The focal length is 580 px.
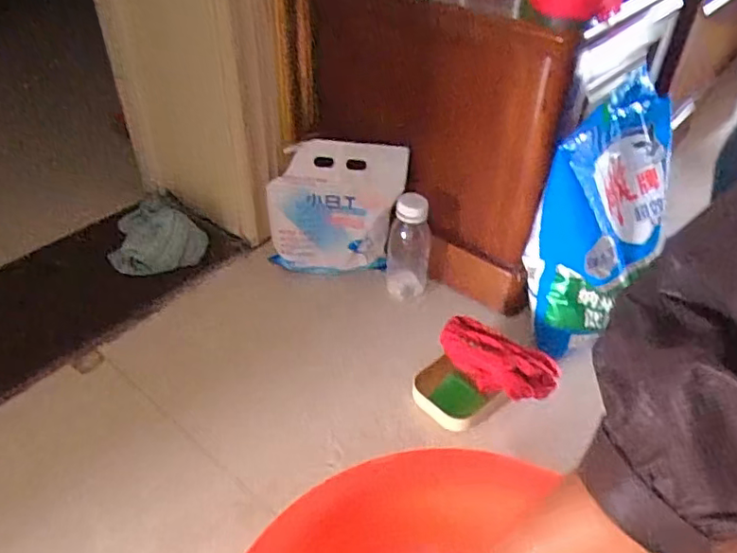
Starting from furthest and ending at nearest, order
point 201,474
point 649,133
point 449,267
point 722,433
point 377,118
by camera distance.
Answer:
1. point 377,118
2. point 449,267
3. point 649,133
4. point 201,474
5. point 722,433

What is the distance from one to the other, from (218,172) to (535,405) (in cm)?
85.7

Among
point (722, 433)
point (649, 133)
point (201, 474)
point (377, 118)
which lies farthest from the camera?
point (377, 118)

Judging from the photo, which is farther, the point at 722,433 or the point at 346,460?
the point at 346,460

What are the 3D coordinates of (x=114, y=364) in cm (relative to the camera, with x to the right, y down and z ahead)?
(-32.2, 11.1, 73.5)

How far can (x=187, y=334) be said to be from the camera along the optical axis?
2.555 ft

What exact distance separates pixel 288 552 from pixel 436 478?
0.132m

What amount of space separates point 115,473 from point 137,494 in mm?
38

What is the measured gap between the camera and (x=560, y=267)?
2.312 feet

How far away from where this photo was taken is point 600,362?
1.231 feet

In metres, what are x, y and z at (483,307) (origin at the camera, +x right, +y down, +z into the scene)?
(0.160, 0.043, 0.803)

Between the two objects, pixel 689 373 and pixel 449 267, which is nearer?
pixel 689 373

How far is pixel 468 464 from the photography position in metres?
0.489

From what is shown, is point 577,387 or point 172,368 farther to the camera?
point 172,368

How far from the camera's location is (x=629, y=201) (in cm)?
70.6

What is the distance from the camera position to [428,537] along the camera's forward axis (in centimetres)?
48.4

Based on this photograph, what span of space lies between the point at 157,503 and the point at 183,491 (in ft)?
0.085

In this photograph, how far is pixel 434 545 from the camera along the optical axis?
48.4 cm

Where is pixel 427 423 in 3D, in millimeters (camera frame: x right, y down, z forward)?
(68, 169, 668)

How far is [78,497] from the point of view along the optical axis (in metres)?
0.590

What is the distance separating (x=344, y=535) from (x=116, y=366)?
0.405m

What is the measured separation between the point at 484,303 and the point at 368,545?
404mm

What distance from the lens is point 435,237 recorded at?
0.773m
